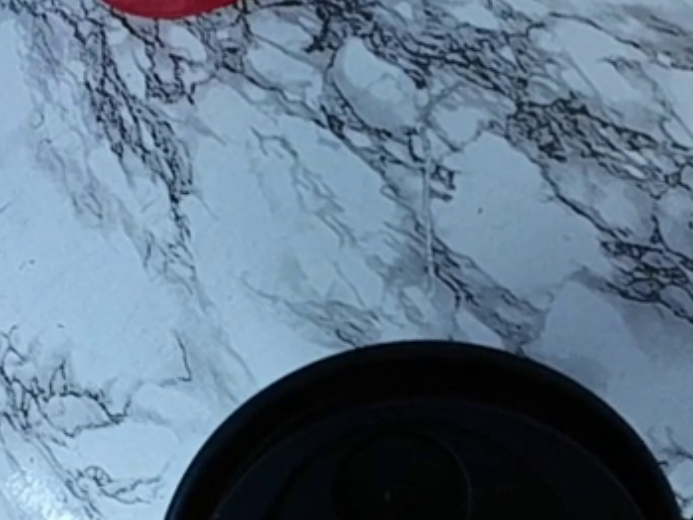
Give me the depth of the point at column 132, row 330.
Approximately 22.5 cm.
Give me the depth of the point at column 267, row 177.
Approximately 23.1 cm.
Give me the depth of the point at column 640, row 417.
Approximately 20.4 cm.
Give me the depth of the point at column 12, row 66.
Approximately 25.1 cm.
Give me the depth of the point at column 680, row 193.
Approximately 21.8 cm.
